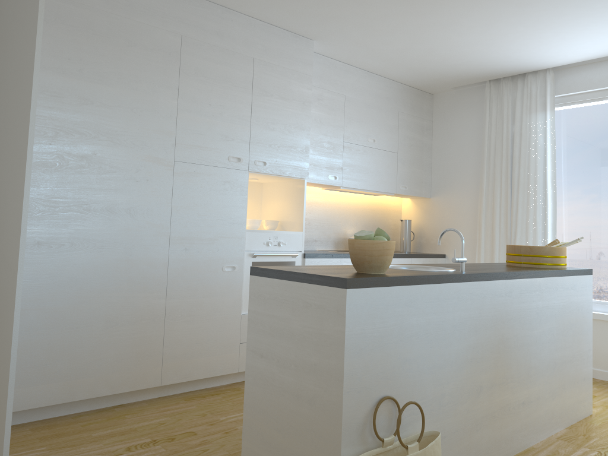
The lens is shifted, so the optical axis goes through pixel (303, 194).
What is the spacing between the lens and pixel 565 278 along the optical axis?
3.23 m

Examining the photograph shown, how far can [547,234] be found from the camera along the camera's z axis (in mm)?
4698

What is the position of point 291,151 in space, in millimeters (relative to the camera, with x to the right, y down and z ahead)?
(-101, -345, 4148)

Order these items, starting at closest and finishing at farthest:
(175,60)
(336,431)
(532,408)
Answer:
1. (336,431)
2. (532,408)
3. (175,60)

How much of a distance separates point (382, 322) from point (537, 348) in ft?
4.55

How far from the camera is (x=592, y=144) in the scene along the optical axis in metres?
4.65

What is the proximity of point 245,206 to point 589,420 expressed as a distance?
8.71ft

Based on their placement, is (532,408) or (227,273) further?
(227,273)

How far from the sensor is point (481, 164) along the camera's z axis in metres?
5.25

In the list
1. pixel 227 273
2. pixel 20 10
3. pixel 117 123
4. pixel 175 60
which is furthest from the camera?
pixel 227 273

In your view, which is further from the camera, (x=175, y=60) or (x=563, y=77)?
(x=563, y=77)

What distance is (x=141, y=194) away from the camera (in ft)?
10.8

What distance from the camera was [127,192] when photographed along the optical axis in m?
3.25

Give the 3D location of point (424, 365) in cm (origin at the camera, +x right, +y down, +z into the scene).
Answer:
(51, 73, 224)

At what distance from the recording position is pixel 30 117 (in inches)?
78.9

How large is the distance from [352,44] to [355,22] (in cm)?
45

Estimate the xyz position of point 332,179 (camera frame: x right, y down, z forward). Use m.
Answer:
(0.25, -0.14, 4.75)

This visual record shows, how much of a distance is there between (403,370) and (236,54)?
2.57 m

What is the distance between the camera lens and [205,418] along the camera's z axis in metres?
3.09

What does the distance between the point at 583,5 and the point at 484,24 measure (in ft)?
2.13

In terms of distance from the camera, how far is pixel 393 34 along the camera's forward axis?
4.14 metres

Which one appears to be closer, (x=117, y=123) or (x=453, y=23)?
(x=117, y=123)

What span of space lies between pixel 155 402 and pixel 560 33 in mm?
3911
